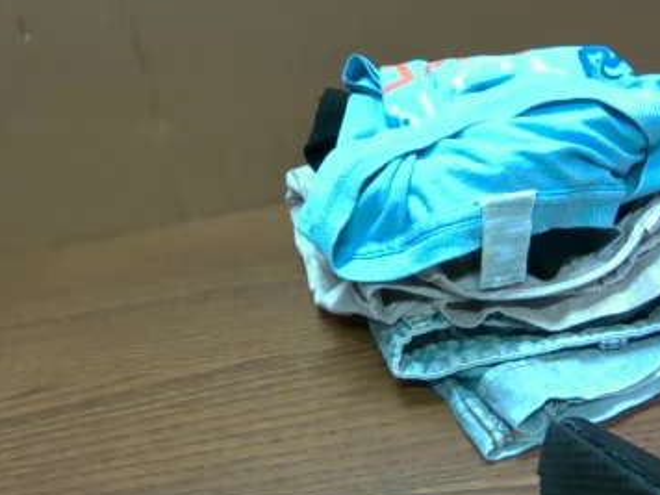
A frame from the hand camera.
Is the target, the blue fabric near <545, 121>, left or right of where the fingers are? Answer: Right
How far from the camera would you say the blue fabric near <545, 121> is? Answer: 12.0 inches
